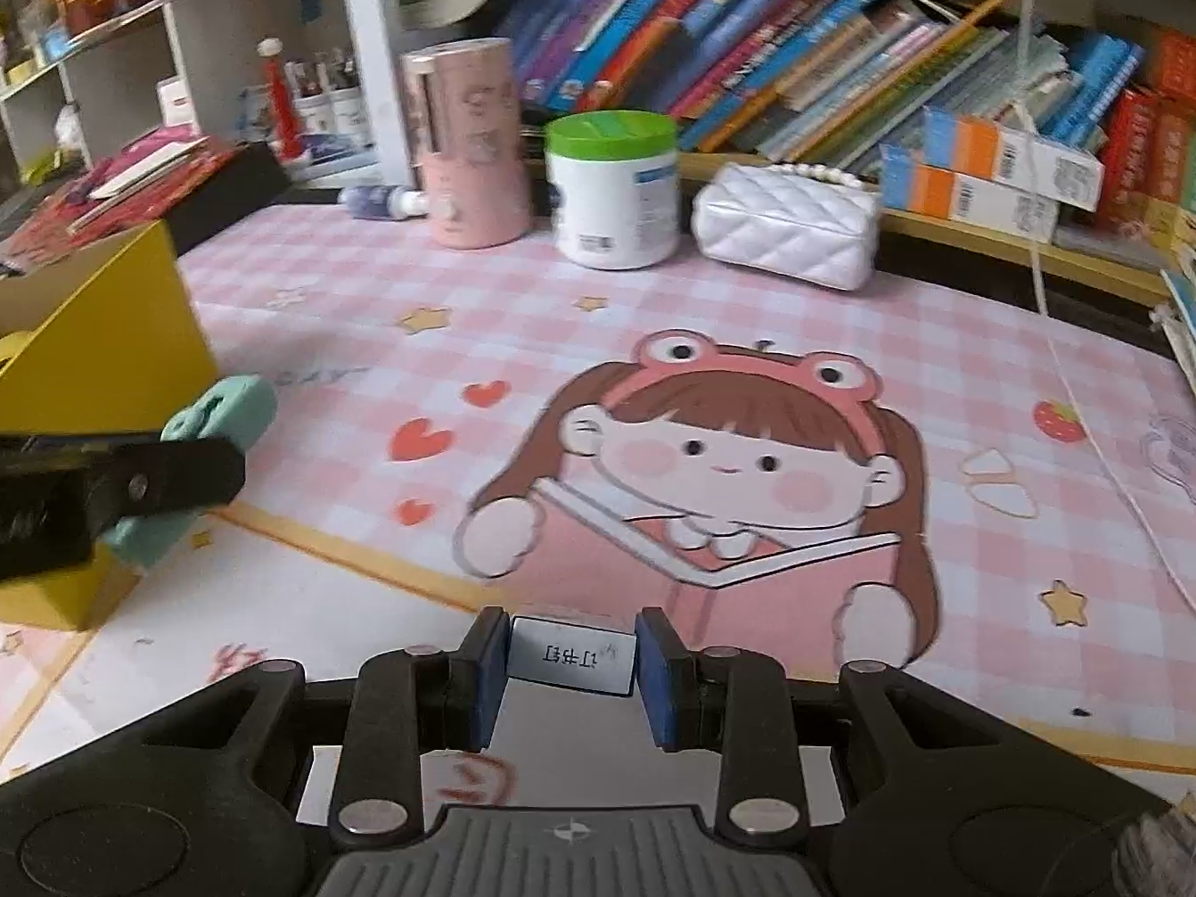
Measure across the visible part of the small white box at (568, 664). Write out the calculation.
Physical size ≈ 1.3 cm
Opposite edges: (565, 687), (576, 623)
Size in pixels = √((576 - 565)² + (687 - 623)²) = 65 px
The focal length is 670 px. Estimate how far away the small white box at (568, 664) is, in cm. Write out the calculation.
Depth = focal length · physical size / size in pixels = 670 · 1.3 / 65 = 13.4 cm
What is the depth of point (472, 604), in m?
0.264
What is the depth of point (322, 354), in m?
0.420
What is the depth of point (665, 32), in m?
0.482
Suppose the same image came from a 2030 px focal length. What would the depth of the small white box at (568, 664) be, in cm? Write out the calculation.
Depth = focal length · physical size / size in pixels = 2030 · 1.3 / 65 = 40.6 cm
